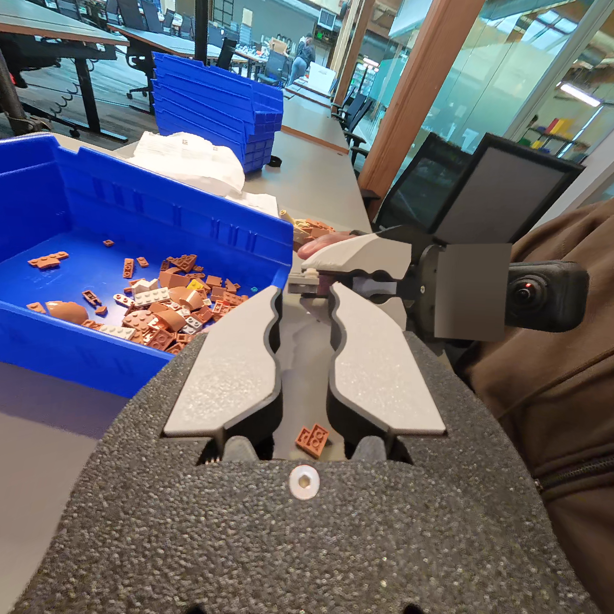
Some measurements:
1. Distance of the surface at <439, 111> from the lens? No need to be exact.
347 centimetres.
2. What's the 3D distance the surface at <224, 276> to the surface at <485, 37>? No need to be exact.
505 centimetres.
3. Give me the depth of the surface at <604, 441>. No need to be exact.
20 centimetres.
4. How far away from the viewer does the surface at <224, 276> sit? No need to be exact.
35 centimetres.
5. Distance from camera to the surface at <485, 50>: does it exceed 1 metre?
Yes.
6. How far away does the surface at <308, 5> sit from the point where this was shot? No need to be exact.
483 centimetres.
